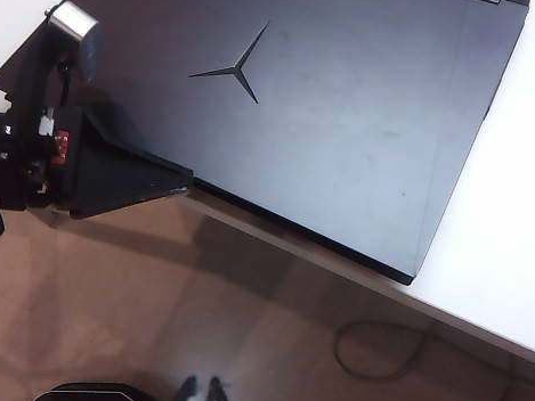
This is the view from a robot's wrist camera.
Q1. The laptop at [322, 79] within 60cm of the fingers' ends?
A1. Yes

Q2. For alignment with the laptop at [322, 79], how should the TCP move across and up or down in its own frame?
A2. Right 6.0cm and down 6.4cm

